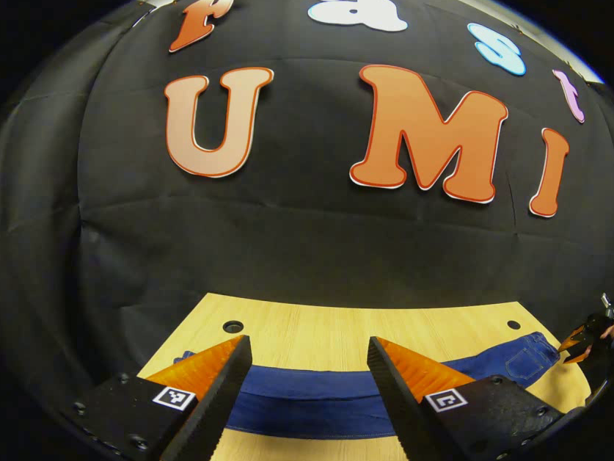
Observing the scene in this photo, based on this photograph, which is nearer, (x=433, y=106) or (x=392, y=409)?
(x=392, y=409)

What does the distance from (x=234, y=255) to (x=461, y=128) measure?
624mm

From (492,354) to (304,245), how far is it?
59.0 centimetres

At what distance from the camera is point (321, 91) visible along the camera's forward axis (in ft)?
1.216

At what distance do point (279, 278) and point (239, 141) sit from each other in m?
0.388

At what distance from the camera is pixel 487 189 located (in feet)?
1.387

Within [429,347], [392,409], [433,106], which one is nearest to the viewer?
[392,409]

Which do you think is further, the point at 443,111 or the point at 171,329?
the point at 171,329

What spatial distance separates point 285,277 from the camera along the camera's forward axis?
590mm

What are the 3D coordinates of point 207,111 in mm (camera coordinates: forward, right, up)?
(400, -206, 285)

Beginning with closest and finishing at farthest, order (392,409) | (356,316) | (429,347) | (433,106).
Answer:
(392,409), (433,106), (429,347), (356,316)

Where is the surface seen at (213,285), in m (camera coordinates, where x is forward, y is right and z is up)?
(0.615, -0.267, -0.174)

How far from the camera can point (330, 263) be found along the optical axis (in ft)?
1.821

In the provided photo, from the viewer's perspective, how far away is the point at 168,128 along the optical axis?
0.411 metres

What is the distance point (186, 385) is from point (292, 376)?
398mm

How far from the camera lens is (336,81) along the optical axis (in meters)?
0.359

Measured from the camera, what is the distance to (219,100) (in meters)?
0.388

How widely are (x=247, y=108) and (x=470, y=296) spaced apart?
2.735ft

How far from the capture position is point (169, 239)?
54.1 cm

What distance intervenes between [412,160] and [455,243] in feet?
0.871

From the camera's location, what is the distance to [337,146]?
419 millimetres

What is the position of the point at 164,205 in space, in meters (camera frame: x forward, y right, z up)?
(0.497, -0.347, 0.075)

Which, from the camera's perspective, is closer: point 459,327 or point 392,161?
point 392,161
